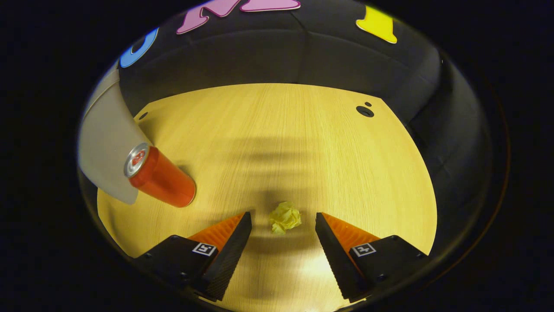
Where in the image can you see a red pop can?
[159, 175]

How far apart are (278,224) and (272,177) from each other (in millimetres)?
75

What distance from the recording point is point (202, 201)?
167 mm

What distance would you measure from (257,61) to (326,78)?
9.10 inches

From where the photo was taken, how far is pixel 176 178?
0.437 feet

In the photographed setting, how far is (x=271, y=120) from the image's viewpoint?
266 mm

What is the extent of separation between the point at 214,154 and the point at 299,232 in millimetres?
188

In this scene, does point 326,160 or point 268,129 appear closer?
point 326,160

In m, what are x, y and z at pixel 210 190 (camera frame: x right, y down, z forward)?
(-0.099, 0.050, 0.178)

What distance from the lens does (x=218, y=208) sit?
0.16 m

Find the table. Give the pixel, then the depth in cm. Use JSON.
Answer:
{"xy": [298, 143], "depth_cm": 22.8}

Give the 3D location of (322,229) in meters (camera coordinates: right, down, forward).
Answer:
(0.042, 0.077, 0.114)

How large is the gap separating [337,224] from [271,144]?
169 mm

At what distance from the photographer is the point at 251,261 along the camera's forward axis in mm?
119

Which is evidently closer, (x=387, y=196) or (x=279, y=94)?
(x=387, y=196)

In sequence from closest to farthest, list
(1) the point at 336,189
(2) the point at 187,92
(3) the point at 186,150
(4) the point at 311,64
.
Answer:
(1) the point at 336,189 → (3) the point at 186,150 → (4) the point at 311,64 → (2) the point at 187,92

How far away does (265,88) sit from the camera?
366 mm

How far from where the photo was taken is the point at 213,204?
16.4 cm

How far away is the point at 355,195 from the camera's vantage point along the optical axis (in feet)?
0.55
